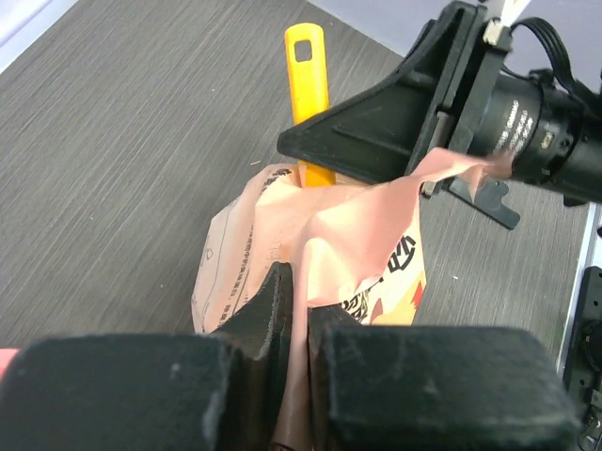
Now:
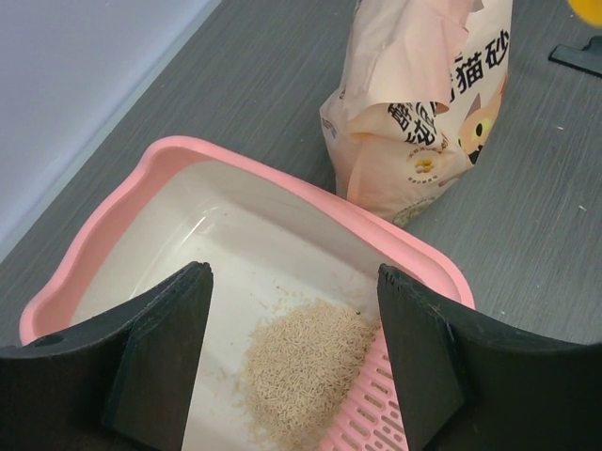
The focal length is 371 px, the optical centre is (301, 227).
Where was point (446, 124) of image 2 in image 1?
hidden
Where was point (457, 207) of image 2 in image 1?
hidden
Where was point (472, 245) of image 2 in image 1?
hidden
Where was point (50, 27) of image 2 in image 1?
out of view
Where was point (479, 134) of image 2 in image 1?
hidden
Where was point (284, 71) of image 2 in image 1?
[138, 171]
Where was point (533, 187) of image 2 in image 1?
hidden
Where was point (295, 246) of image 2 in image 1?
out of view
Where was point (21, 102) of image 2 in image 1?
out of view
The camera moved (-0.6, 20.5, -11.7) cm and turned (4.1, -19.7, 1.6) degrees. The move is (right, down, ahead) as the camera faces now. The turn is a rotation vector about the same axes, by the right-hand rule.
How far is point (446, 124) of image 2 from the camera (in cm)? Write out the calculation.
Same point in image 1: hidden, so can't triangulate
Estimated depth ≈ 32.9 cm
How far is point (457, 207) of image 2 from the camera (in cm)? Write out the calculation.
Same point in image 1: hidden, so can't triangulate
Estimated depth ≈ 44.0 cm
